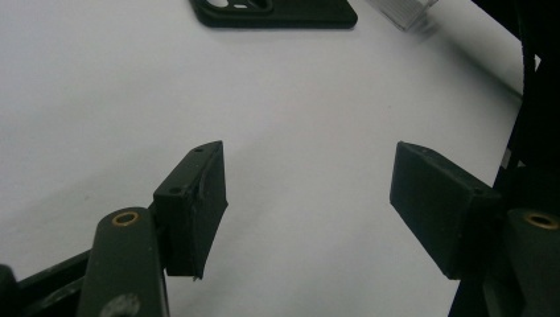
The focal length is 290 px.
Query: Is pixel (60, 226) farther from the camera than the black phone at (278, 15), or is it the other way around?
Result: The black phone at (278, 15) sits farther back.
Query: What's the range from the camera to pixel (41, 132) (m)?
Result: About 0.142 meters.
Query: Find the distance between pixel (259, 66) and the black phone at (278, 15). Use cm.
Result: Around 5.8 centimeters.
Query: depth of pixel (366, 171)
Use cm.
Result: Its depth is about 20.7 centimeters.
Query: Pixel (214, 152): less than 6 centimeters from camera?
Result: nope
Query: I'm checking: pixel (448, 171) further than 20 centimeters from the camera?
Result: nope
